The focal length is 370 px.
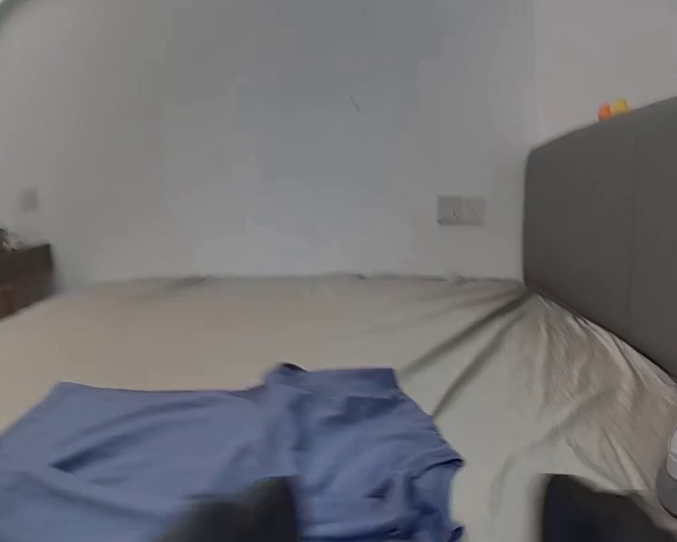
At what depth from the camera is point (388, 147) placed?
52.03 inches

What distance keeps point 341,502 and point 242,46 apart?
5.138ft

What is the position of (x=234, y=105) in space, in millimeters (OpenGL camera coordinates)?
(-428, 648, -1376)

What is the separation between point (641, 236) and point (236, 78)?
145.1 cm

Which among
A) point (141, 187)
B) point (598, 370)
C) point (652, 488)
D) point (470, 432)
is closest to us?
point (652, 488)

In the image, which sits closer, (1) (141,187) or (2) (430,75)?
(2) (430,75)

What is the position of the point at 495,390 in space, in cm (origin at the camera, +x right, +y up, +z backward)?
(22.8, -17.6, -49.3)

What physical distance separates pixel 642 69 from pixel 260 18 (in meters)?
1.34

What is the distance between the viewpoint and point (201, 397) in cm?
53.9

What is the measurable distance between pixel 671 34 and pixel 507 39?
851mm

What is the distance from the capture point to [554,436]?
357mm

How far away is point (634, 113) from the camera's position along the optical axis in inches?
20.79

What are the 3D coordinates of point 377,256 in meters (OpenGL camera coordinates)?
(0.146, 0.056, -1.398)

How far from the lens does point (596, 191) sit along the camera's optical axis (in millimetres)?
691

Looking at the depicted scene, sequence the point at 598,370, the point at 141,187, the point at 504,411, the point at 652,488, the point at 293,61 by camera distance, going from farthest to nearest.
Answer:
the point at 141,187
the point at 293,61
the point at 598,370
the point at 504,411
the point at 652,488

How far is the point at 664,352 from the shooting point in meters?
0.45

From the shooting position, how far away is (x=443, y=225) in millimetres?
1338

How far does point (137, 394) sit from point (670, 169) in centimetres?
95.6

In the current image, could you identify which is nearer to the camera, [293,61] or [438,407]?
[438,407]

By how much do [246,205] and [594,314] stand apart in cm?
124.7

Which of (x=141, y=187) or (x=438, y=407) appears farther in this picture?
(x=141, y=187)

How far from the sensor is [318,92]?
52.09 inches

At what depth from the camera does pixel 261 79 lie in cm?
134.4
